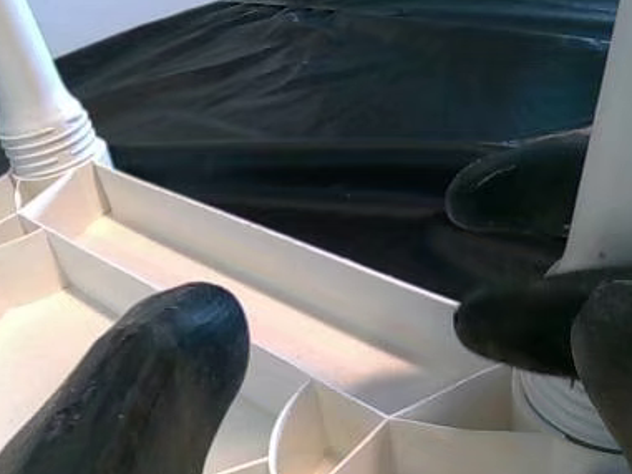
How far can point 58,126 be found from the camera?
365 mm

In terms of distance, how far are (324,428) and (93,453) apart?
5.85 inches

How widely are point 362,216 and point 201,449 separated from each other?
0.242 metres

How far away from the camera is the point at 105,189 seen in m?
0.350

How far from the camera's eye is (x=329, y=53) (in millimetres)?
613

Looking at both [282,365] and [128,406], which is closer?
[128,406]

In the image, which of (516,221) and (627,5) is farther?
(516,221)

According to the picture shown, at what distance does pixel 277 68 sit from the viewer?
610 mm

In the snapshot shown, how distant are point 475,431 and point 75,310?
0.626ft

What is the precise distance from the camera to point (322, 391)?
201mm

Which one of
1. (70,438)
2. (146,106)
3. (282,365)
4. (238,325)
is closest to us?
(70,438)

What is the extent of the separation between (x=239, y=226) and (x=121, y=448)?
8.51 inches

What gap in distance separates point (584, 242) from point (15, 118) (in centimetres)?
31.7

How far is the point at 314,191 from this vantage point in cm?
34.5

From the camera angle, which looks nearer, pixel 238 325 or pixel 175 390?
pixel 175 390

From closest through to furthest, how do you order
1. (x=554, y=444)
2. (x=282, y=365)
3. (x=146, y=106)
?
(x=554, y=444) → (x=282, y=365) → (x=146, y=106)

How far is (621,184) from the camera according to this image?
12.3 cm

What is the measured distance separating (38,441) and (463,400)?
0.468ft

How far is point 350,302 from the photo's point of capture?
24.4cm

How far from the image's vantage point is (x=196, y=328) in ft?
0.285

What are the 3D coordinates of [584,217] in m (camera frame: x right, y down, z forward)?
(0.054, -0.004, 0.133)

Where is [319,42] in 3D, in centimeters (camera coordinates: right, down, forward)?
(0.4, -18.5, 64.7)

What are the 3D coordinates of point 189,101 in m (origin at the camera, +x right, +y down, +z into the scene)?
(-0.105, -0.113, 0.577)
